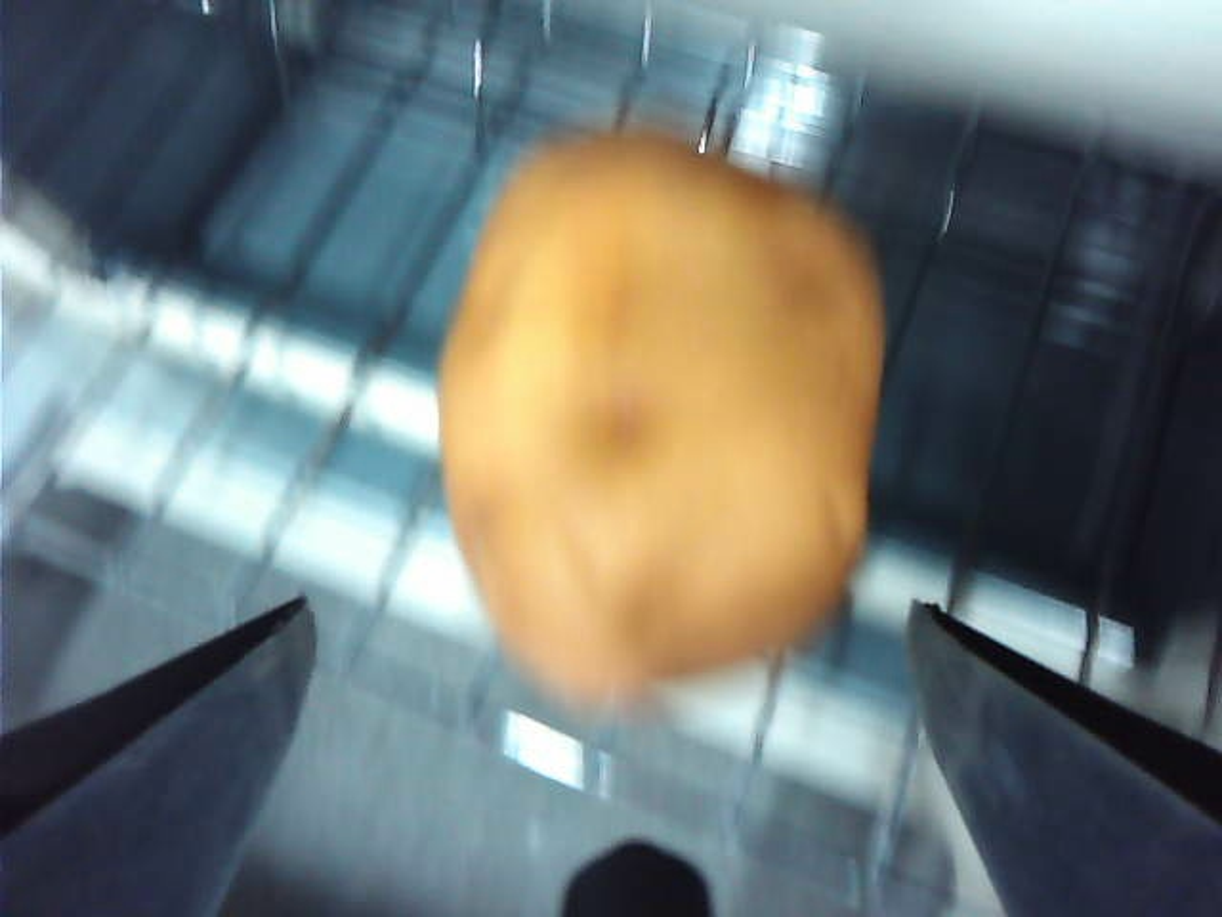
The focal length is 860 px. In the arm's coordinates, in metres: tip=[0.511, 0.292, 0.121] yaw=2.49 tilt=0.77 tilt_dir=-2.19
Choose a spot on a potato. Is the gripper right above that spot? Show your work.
Potato: at (663, 358)
Going straight down, the gripper lands at: (625, 621)
Error right in the picture ≈ 0.005 m
Error up in the picture ≈ 0.025 m
Picture right, in the arm's axes = (cos(yaw), sin(yaw)) = (cos(2.49), sin(2.49)) = (-0.795, 0.606)
Picture up, in the arm's axes = (-sin(yaw), cos(yaw)) = (-0.606, -0.795)
Move = error right · picture right + error up · picture up = 0.005 · (-0.795, 0.606) + 0.025 · (-0.606, -0.795) = (-0.019, -0.017) m
Target = tip + move = (0.511, 0.292) + (-0.019, -0.017) = (0.492, 0.275) m
Length of the move = √((-0.019)² + (-0.017)²) = 0.025 m
Lined up (within 0.02 m)? 0.025 ≥ 0.02, so no
